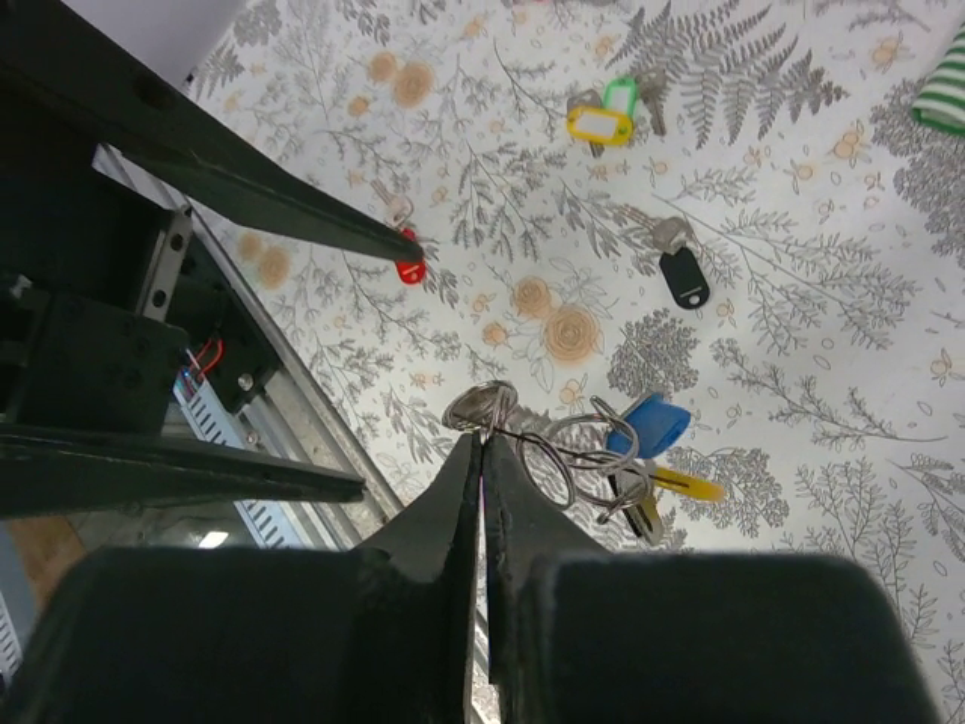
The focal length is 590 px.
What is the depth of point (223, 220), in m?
0.571
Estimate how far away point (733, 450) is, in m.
0.358
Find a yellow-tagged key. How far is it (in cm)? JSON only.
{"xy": [588, 124], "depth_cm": 41.6}
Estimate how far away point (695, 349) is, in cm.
37.4
